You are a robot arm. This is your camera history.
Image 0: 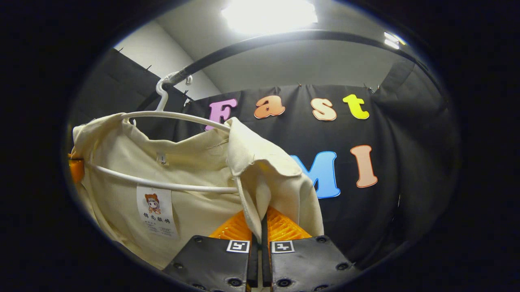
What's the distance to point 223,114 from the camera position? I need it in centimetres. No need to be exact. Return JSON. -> {"estimate_cm": 96}
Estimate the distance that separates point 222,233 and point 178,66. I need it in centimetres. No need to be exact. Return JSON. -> {"estimate_cm": 261}
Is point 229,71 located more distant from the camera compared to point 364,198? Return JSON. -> {"estimate": true}
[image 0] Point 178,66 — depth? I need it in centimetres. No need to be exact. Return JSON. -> {"estimate_cm": 147}
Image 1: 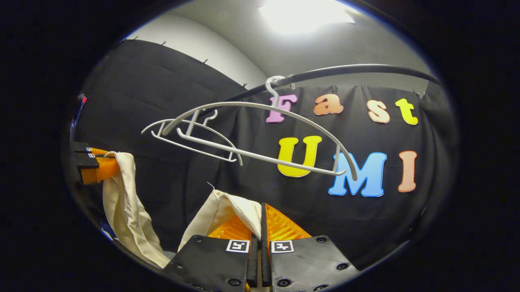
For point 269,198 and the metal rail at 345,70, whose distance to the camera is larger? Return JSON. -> {"estimate": "point 269,198"}
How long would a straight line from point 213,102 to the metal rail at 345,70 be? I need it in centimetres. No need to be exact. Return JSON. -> {"estimate_cm": 111}
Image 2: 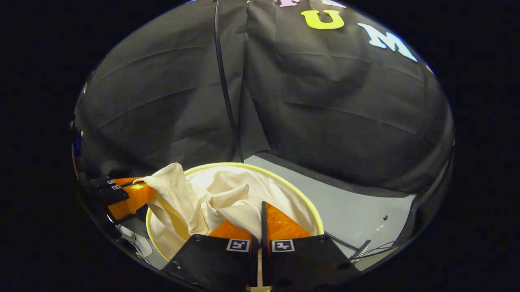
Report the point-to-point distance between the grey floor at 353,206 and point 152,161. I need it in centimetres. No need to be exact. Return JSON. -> {"estimate_cm": 126}
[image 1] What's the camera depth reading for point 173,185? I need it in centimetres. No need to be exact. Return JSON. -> {"estimate_cm": 76}
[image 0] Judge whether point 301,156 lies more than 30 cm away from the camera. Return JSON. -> {"estimate": true}
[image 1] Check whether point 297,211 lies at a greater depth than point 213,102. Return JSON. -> {"estimate": false}
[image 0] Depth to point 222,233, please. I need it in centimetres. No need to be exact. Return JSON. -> {"estimate_cm": 8}
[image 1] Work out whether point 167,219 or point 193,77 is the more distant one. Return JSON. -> {"estimate": "point 193,77"}
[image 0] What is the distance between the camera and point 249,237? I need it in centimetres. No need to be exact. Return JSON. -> {"estimate_cm": 8}
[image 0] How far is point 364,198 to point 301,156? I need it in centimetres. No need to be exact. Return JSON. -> {"estimate_cm": 50}
